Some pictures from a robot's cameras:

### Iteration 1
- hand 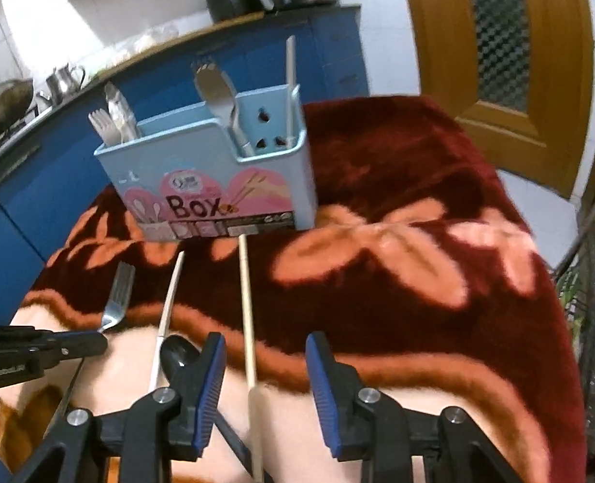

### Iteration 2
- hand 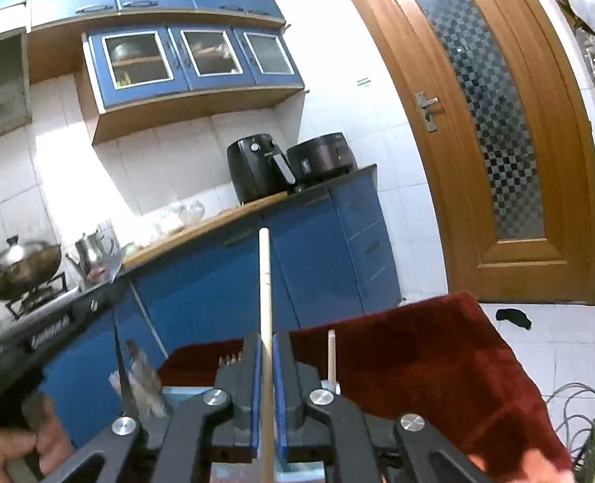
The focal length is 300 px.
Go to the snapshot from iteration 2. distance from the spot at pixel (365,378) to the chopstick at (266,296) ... 259 millimeters.
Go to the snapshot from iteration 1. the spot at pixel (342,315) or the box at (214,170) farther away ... The box at (214,170).
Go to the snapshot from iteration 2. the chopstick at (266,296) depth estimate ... 134 millimeters.
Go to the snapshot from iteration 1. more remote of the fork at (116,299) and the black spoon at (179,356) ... The fork.
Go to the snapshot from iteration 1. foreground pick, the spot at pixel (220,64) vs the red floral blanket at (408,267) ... The red floral blanket at (408,267).
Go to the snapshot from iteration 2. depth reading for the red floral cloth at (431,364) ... 302 millimeters.
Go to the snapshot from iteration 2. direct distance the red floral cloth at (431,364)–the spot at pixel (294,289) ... 760 millimeters.
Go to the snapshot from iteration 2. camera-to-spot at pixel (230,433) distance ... 64 millimeters.
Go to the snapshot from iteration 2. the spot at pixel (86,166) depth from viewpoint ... 974 millimeters.
